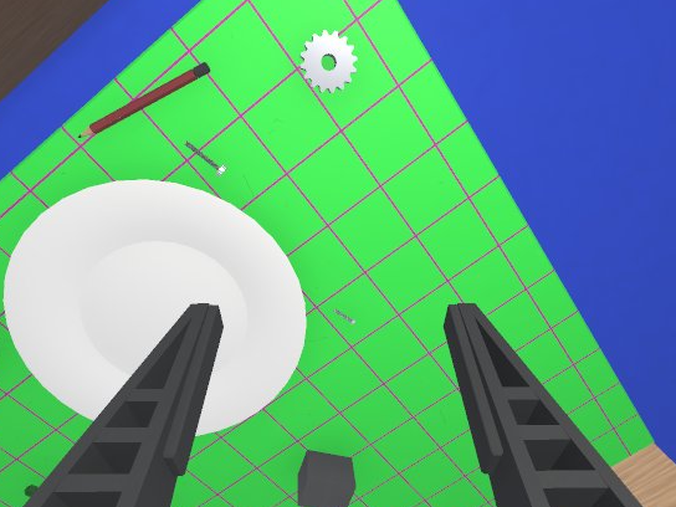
Is distance camera to the gear located at (x=336, y=54) smaller than 50 centimeters? Format: JSON

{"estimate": true}

I need the actual distance from the spot at pixel (x=477, y=295) to the bolt located at (x=206, y=159), not the on-screen one. (Unit: centimetres) Format: JSON

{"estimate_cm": 25.5}

What's the camera depth reading for the pencil located at (x=147, y=100)? (Unit: centimetres) Format: JSON

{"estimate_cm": 30.4}

Which is closer to the camera if you compare the spot at pixel (x=385, y=503) and the spot at pixel (x=276, y=87)? Format: JSON

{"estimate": "spot at pixel (x=276, y=87)"}

which one closer to camera, the block located at (x=326, y=481) or the bolt located at (x=206, y=159)? Format: JSON

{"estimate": "bolt"}

Could you estimate how far the plate located at (x=139, y=282) is from the camera? (Unit: centimetres) Format: JSON

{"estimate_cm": 35.1}

